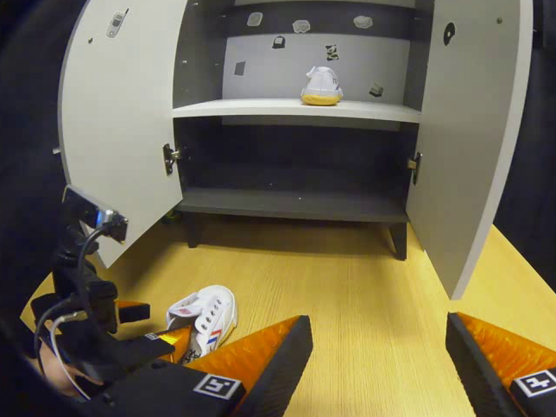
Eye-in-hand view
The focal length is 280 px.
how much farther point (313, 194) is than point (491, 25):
41.4 centimeters
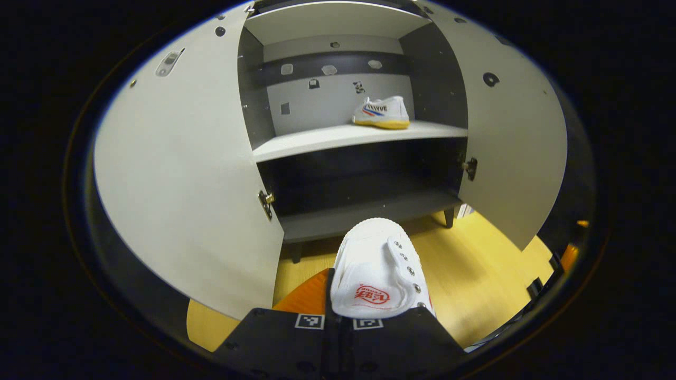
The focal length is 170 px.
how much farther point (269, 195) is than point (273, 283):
7.0 centimeters
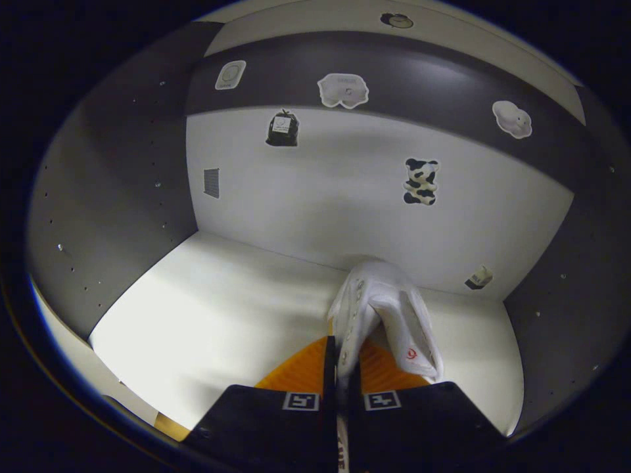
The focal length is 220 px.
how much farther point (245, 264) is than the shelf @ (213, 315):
7.5 centimeters
